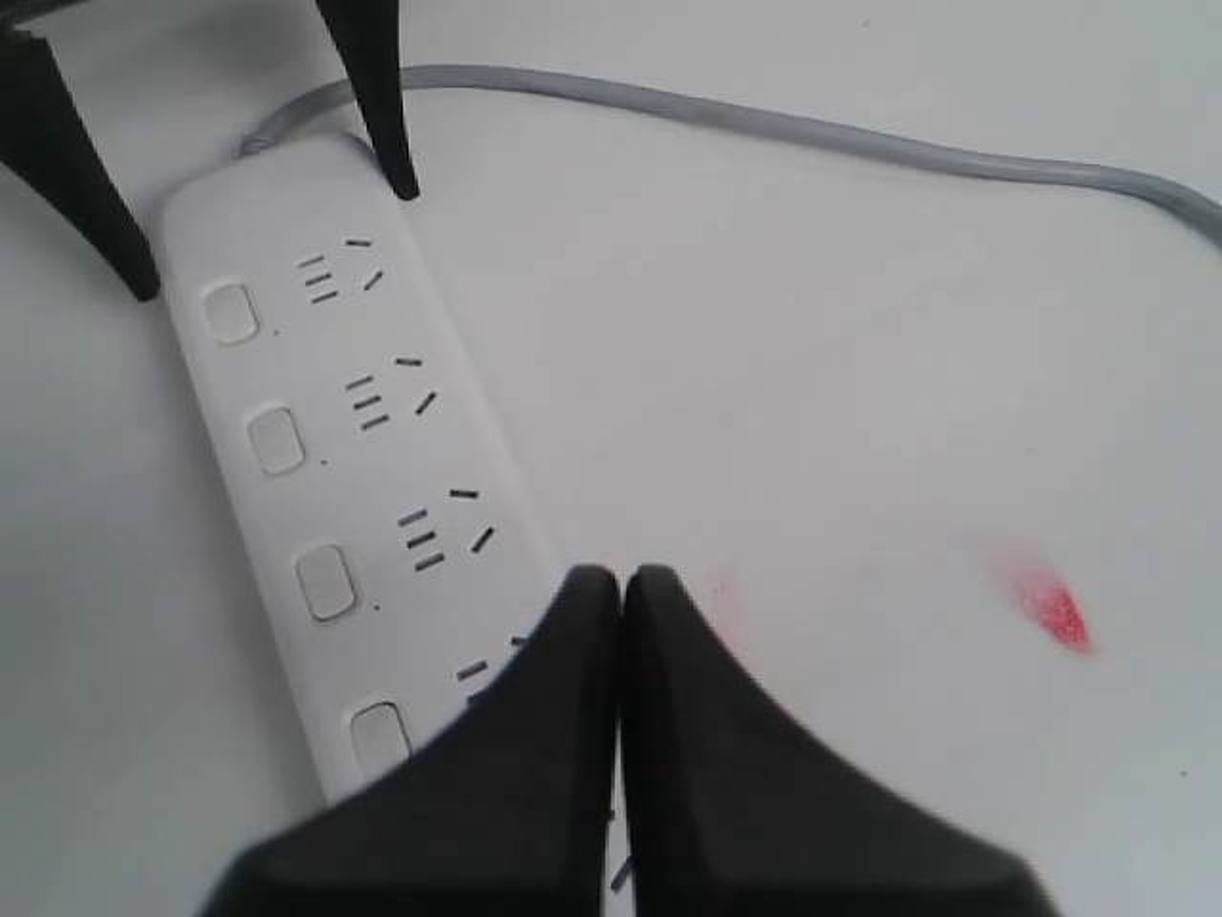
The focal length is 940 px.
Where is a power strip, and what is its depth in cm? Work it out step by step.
Pixel: (405, 562)
Endpoints: (231, 498), (489, 413)
Apparent size = sqrt((489 - 231)^2 + (498 - 413)^2) = 272 px
True size: about 7.1 cm
Distance = focal length * true size / apparent size = 940 * 7.1 / 272 = 24.5 cm
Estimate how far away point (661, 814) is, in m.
0.068
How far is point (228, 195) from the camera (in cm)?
28.5
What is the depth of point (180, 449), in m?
0.283
